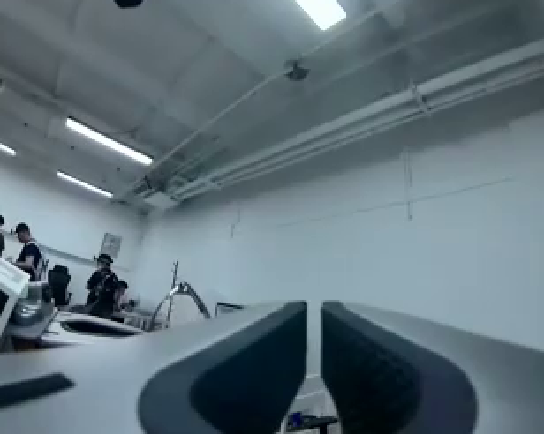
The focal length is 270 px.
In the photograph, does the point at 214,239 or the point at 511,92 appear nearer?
the point at 511,92

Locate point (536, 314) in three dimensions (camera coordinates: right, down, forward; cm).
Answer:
(150.5, 66.3, 110.6)

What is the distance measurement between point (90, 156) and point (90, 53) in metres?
2.907

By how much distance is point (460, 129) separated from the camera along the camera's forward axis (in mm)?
1775

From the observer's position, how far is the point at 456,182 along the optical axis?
1723 millimetres

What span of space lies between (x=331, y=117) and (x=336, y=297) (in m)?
1.885

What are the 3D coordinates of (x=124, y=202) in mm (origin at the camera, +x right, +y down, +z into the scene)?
(-3483, -268, 6043)

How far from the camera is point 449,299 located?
1575 millimetres

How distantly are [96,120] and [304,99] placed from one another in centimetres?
357.7

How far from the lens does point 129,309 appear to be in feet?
14.198

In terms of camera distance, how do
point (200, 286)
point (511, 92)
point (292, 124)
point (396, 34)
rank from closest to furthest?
point (511, 92) → point (396, 34) → point (292, 124) → point (200, 286)

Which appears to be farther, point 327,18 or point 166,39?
point 166,39

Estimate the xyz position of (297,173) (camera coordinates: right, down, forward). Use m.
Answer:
(0.301, -0.513, 3.133)

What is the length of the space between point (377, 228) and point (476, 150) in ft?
3.398

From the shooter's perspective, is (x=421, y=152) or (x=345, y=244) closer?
(x=421, y=152)

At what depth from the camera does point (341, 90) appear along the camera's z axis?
2.684 meters

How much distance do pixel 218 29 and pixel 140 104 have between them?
1.907m

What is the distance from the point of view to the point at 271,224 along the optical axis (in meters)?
3.201

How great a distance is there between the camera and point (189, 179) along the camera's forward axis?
4.534m

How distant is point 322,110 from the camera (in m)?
2.863

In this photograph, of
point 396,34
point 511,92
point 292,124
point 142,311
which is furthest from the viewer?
point 142,311

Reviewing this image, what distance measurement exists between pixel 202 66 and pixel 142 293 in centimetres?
485.5

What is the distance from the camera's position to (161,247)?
554.3 cm
